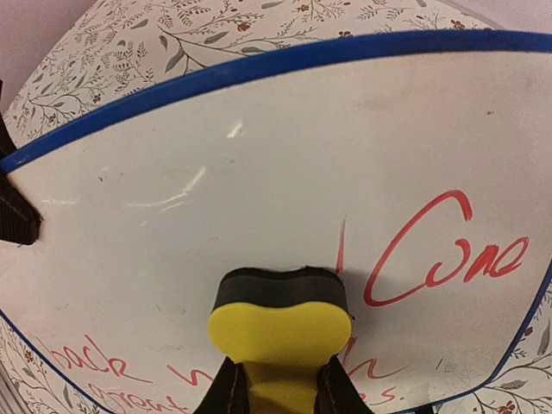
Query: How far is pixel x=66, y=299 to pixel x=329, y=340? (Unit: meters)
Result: 0.107
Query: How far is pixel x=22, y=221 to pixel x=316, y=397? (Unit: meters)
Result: 0.113
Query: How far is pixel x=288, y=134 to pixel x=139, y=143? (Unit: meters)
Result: 0.037
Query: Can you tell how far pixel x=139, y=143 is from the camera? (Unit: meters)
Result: 0.068
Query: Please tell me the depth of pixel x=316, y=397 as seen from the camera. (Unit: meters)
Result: 0.078
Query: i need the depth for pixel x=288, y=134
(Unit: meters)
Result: 0.067
